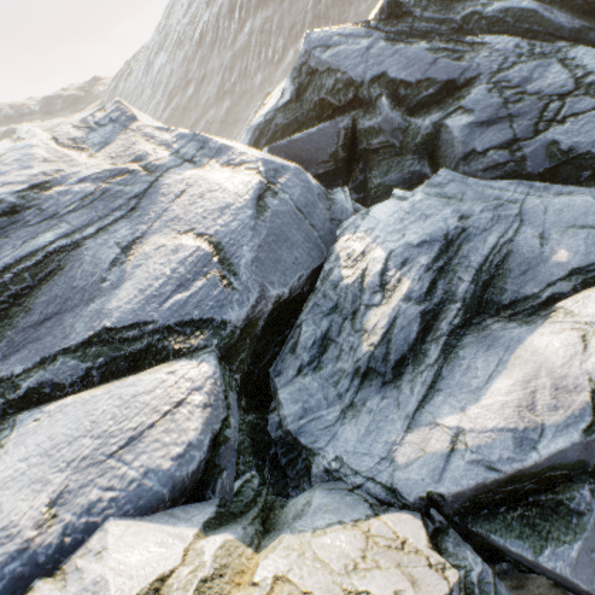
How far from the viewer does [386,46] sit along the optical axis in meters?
13.1

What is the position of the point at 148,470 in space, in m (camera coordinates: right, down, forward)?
(-1.60, 1.88, 4.92)

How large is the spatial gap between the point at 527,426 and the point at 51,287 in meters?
8.16

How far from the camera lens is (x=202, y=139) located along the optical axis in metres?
11.0

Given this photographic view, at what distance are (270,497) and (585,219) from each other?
655 centimetres

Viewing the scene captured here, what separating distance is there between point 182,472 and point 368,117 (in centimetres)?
1107

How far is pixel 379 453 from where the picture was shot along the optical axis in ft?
19.8

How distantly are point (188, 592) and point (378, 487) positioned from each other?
2794 mm

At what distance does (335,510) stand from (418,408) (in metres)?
1.82

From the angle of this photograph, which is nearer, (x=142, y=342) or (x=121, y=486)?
(x=121, y=486)

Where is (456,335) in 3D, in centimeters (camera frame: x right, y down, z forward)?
(241, 59, 676)

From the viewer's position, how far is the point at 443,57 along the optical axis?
1235 cm

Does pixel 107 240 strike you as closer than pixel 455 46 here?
Yes

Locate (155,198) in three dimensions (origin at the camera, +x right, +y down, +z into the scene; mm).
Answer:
(-2995, -2090, 9812)

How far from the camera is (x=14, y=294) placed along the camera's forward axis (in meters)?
8.65

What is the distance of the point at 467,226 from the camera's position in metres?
8.03

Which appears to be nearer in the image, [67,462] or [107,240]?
[67,462]

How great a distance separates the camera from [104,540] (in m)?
4.20

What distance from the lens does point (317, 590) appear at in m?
3.85

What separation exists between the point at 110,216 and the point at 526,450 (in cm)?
864

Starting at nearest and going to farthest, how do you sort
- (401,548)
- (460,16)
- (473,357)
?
(401,548) → (473,357) → (460,16)

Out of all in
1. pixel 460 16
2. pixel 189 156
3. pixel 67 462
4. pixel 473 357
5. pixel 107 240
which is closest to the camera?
pixel 67 462

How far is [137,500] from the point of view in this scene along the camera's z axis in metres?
4.70
